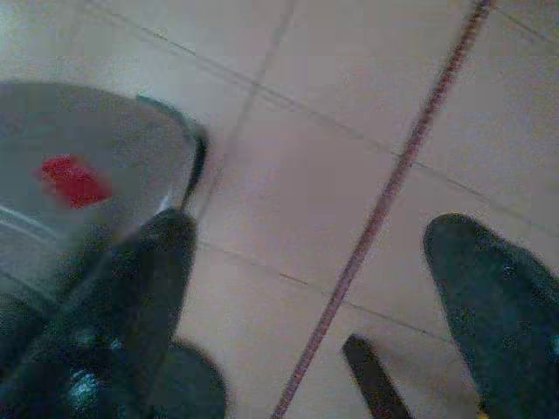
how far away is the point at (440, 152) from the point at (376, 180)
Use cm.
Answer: The Euclidean distance from the point at (376, 180) to the point at (440, 152) measures 12.9 cm.
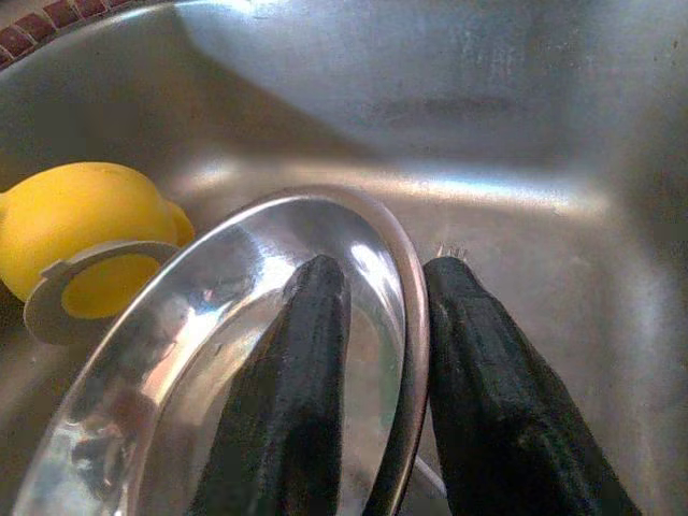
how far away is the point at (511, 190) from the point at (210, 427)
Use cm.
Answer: The Euclidean distance from the point at (210, 427) to the point at (511, 190) measures 21.0 cm.
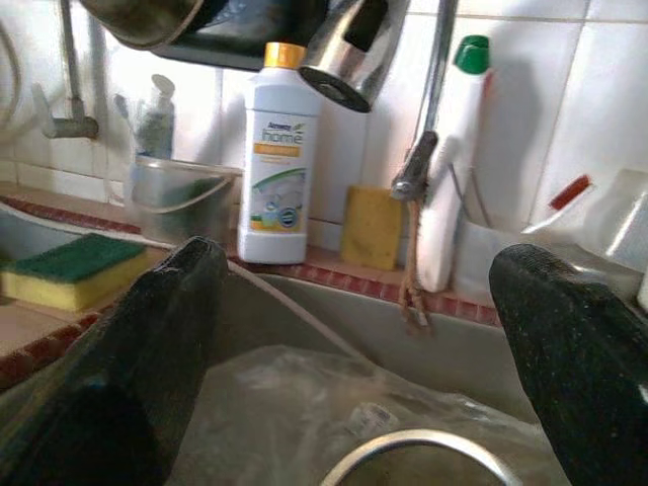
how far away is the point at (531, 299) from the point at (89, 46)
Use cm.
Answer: The Euclidean distance from the point at (89, 46) to the point at (531, 299) measures 64.3 cm.
